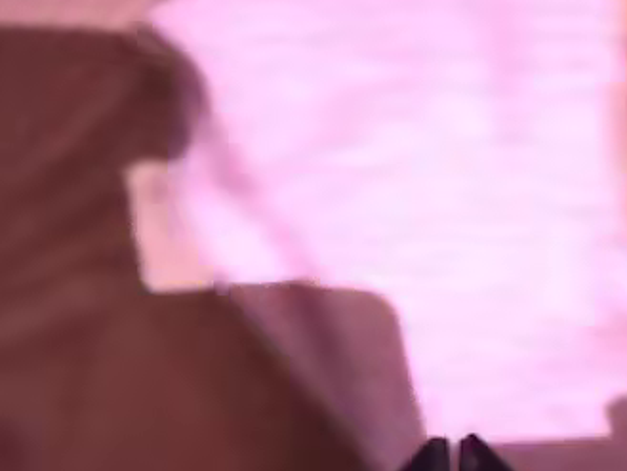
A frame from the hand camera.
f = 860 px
Query: Camera distance of the spot at pixel x=271, y=96?
A. 311 millimetres B. 200 millimetres
Result: B. 200 millimetres
Query: the spot at pixel x=551, y=361 further than 80 millimetres from cam
A. Yes B. No
Result: A. Yes
Query: Estimate the distance between the camera and the spot at pixel x=201, y=124.
A. 437 millimetres B. 206 millimetres C. 928 millimetres
Result: B. 206 millimetres
Query: Work out how far the spot at pixel x=551, y=361 is from the spot at pixel x=511, y=84.
A. 64 millimetres B. 137 millimetres
Result: A. 64 millimetres
Query: Please estimate how far the spot at pixel x=284, y=361 lies from the spot at pixel x=271, y=96.
A. 36 millimetres B. 104 millimetres C. 178 millimetres D. 61 millimetres
Result: D. 61 millimetres
Query: Can you tell how far the spot at pixel x=284, y=361 is from the camera?
A. 110 millimetres B. 373 millimetres C. 203 millimetres
Result: C. 203 millimetres
